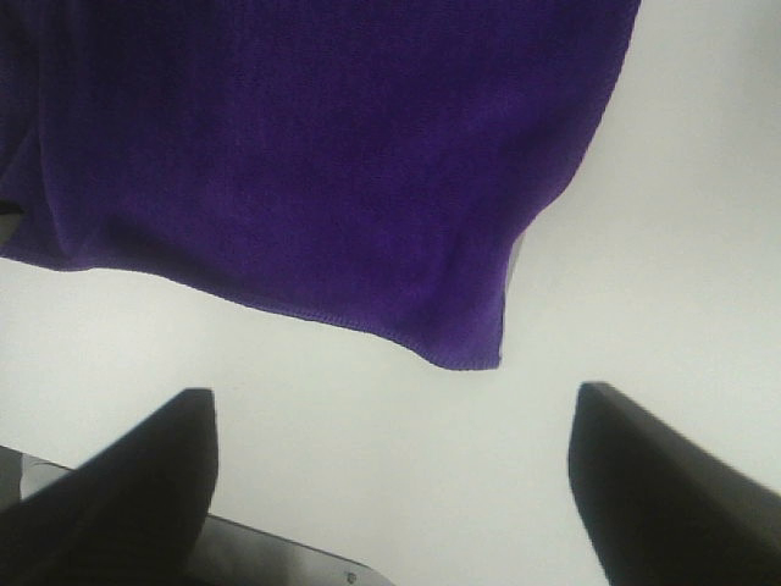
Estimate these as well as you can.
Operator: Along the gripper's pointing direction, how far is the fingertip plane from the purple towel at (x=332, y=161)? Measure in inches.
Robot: about 6.5 in
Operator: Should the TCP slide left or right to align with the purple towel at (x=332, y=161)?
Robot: left
